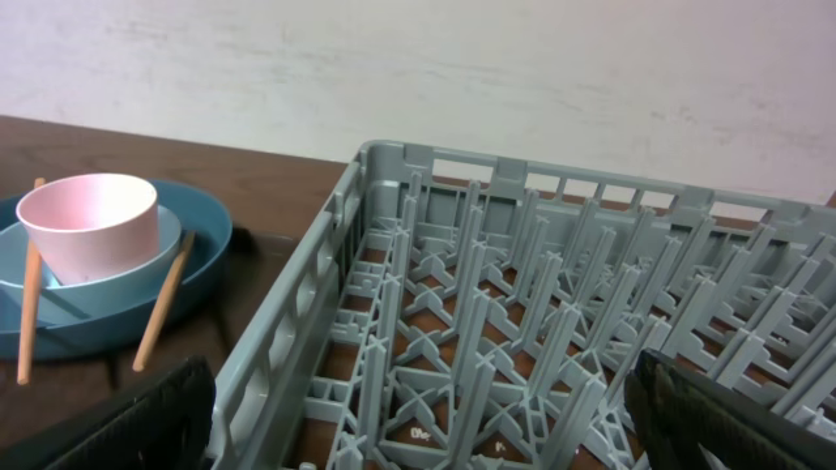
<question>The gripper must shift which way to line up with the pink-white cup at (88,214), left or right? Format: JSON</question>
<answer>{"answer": "left"}</answer>
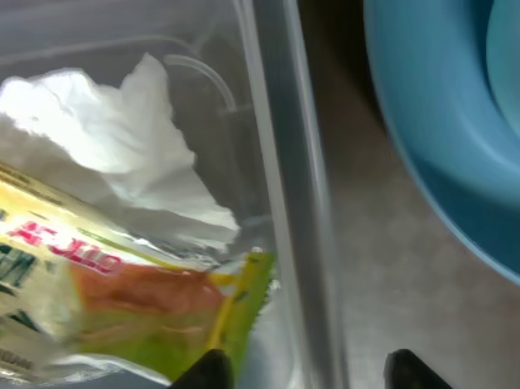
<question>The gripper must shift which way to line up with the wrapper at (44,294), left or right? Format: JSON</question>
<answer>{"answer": "left"}</answer>
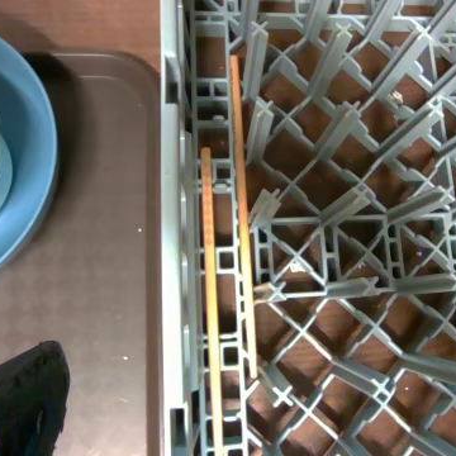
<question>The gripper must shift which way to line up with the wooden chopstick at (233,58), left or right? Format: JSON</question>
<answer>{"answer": "left"}</answer>
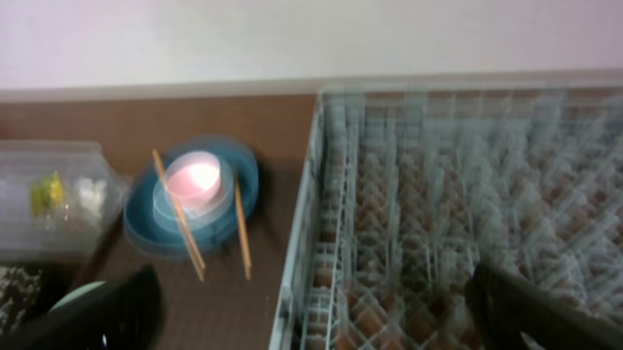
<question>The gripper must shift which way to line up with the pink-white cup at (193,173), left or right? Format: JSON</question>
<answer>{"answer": "left"}</answer>
